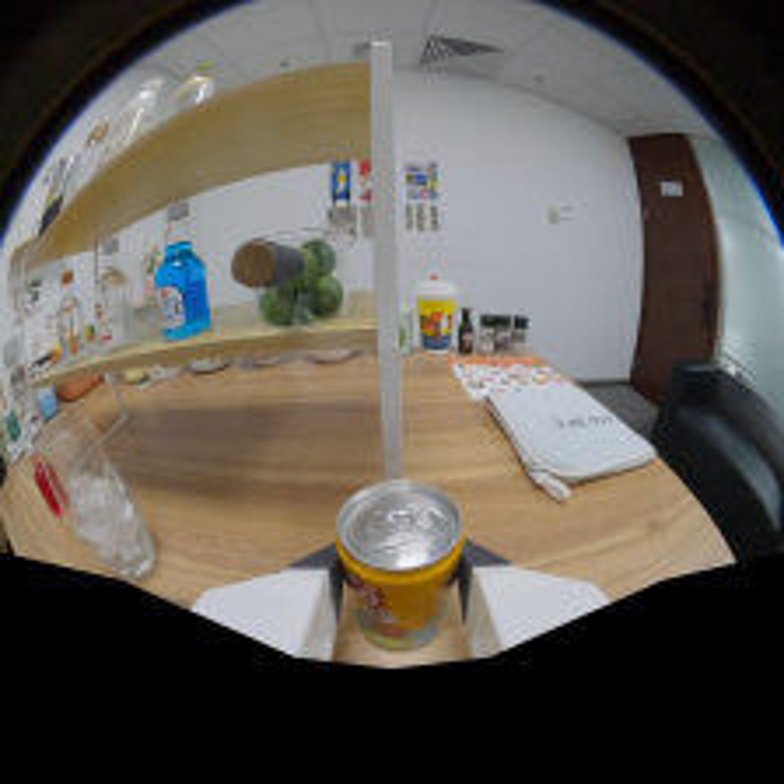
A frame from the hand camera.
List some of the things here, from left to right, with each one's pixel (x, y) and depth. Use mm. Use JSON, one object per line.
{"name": "blue liquid bottle", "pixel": [180, 281], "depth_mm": 151}
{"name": "wooden shelf", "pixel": [236, 327], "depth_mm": 184}
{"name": "green lime", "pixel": [274, 306], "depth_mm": 155}
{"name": "glass jar", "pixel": [306, 264], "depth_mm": 147}
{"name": "green lime", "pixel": [306, 281], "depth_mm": 151}
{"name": "green lime", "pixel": [320, 250], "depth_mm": 149}
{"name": "green lime", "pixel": [327, 288], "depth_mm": 160}
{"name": "small dark bottle", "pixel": [467, 341], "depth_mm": 613}
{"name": "clear glass bottle", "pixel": [484, 344], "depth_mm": 615}
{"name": "clear glass bottle", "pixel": [502, 341], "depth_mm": 614}
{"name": "clear glass bottle", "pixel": [519, 341], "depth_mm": 615}
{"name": "white cloth bag", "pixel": [561, 435], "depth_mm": 301}

